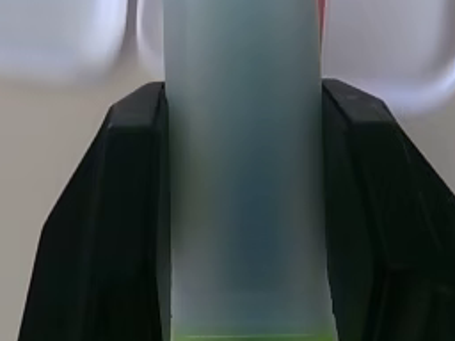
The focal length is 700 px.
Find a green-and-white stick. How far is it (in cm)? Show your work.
Pixel: (242, 27)
Opposite edges: (169, 116), (320, 109)
Size in pixels = sqrt((320 - 169)^2 + (116 - 109)^2) = 151 px
True size ≈ 2.3 cm
Distance = focal length * true size / size in pixels = 700 * 2.3 / 151 = 10.7 cm
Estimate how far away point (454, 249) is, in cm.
7.9
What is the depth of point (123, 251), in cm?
7.8
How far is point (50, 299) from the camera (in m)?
0.074
